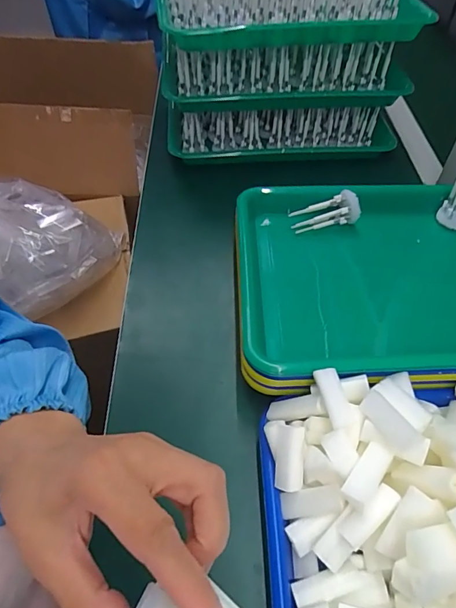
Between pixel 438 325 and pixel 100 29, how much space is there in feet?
3.611

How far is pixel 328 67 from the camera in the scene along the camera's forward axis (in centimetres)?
57.0

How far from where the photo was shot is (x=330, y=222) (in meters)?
0.469

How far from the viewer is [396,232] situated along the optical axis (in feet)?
1.551

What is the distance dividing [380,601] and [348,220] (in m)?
0.356

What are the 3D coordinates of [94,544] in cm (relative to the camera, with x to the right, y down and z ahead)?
(-6.4, 11.7, 20.5)

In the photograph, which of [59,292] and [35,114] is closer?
[59,292]

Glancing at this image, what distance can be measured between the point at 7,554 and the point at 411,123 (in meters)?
0.721

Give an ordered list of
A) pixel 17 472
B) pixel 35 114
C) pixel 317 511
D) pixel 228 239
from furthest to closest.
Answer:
pixel 35 114, pixel 228 239, pixel 317 511, pixel 17 472

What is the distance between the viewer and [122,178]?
875mm

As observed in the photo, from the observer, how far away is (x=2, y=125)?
0.859m

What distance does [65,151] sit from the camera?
2.869 ft

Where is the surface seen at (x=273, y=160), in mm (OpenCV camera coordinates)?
(69, -209, 603)

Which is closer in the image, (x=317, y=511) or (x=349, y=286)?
(x=317, y=511)

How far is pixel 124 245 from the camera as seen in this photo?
0.797 m

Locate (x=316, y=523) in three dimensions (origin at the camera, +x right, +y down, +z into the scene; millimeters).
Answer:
(63, 154, 288)

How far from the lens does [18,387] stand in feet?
0.911

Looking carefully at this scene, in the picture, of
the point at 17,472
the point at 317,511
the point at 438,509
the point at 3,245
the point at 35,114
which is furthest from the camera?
the point at 35,114

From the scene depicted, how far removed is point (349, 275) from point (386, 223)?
0.266 feet

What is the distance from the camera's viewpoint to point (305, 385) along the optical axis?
341mm

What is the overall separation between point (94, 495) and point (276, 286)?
325mm

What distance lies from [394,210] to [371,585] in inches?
15.36

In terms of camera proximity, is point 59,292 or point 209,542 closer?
point 209,542
